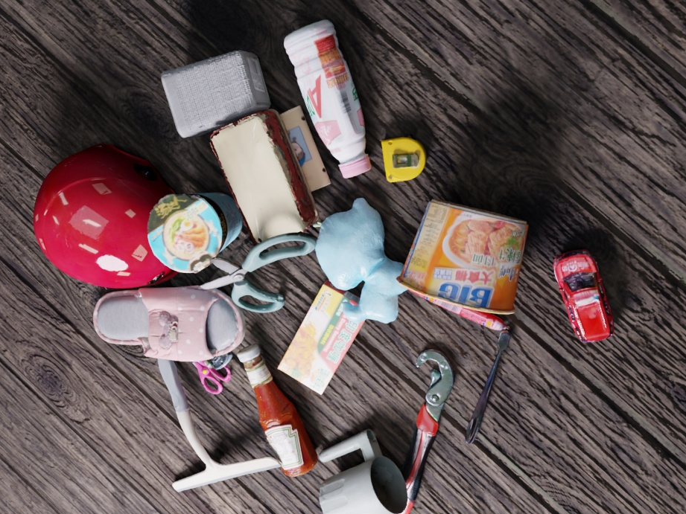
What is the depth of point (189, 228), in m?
0.90
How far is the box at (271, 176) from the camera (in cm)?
91.0
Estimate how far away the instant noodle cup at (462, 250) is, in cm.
84.6
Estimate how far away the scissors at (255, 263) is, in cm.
94.1
